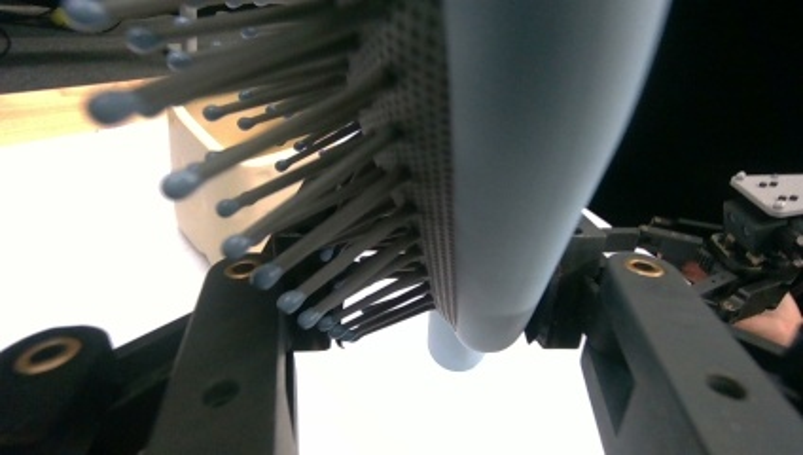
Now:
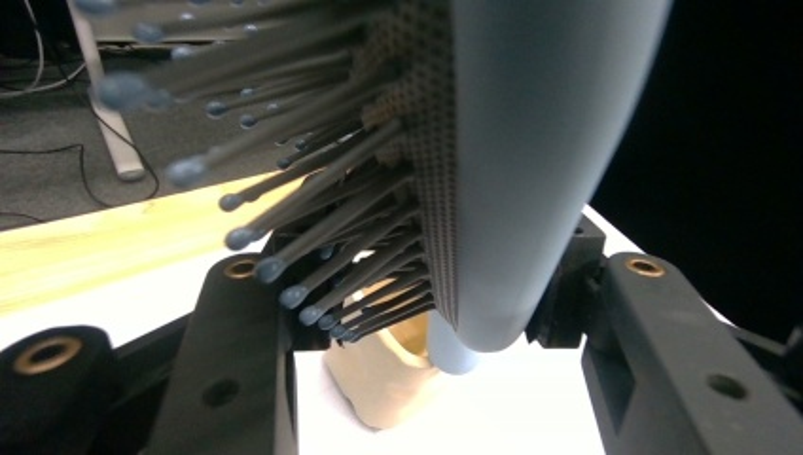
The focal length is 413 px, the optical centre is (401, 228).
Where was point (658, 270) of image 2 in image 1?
on the gripper
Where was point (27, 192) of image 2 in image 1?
out of view
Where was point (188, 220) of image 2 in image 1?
[16, 119]
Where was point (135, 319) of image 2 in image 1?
out of view
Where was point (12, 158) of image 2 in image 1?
out of view
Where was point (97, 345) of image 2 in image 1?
on the gripper
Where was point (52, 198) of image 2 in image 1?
out of view
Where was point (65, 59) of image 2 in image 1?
out of view
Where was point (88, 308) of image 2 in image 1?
out of view
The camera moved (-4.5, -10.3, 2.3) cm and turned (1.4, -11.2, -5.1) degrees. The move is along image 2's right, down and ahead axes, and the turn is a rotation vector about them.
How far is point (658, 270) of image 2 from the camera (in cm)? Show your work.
Same point in image 1: it moves with the camera, so can't triangulate
Depth by eye ≈ 7.9 cm
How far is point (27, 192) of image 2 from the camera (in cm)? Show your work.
Same point in image 1: out of view, so can't triangulate
Depth by eye ≈ 111.9 cm
